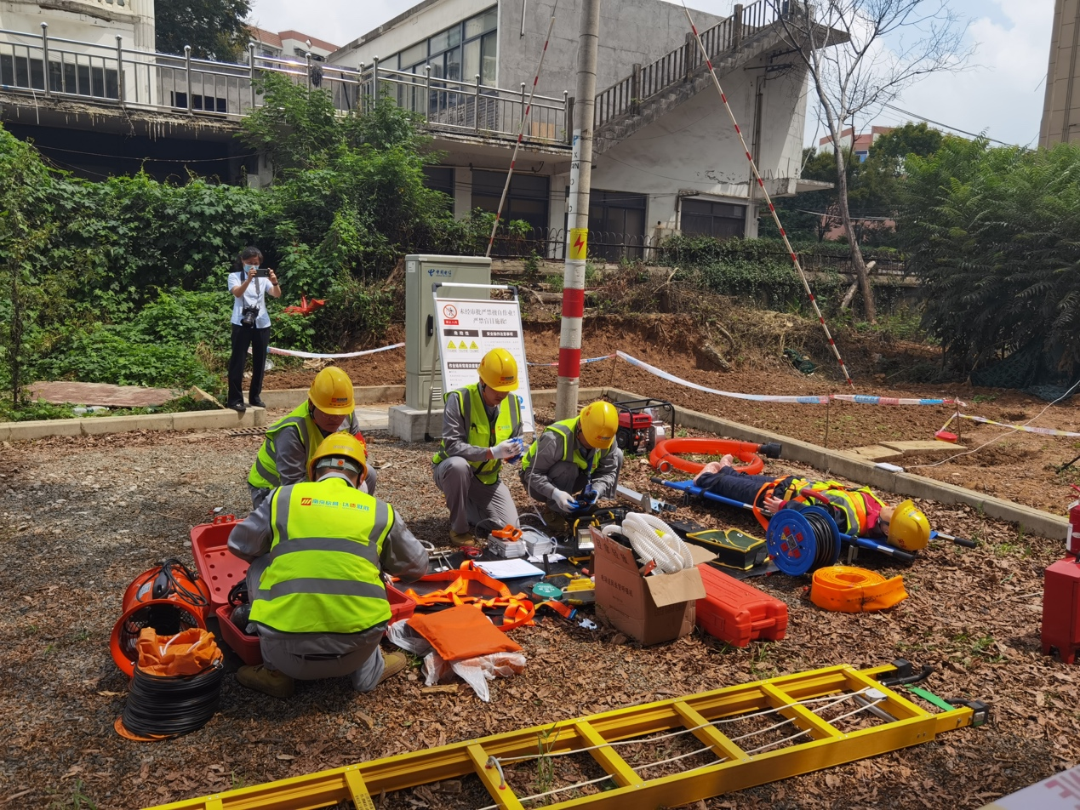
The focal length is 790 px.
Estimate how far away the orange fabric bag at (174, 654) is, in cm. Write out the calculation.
Edge pixels: (137, 651), (221, 652)
Actual span ≈ 35.0 cm
Apparent span = √((221 - 137)² + (652 - 651)²) = 84 px
Distance = focal length × actual span / apparent span = 790 × 35.0 / 84 = 329.2 cm
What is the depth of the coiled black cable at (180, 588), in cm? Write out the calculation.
Edge pixels: (152, 586), (205, 586)
Actual span ≈ 25.1 cm
Apparent span = 205 - 152 = 53 px
Distance = focal length × actual span / apparent span = 790 × 25.1 / 53 = 374.1 cm
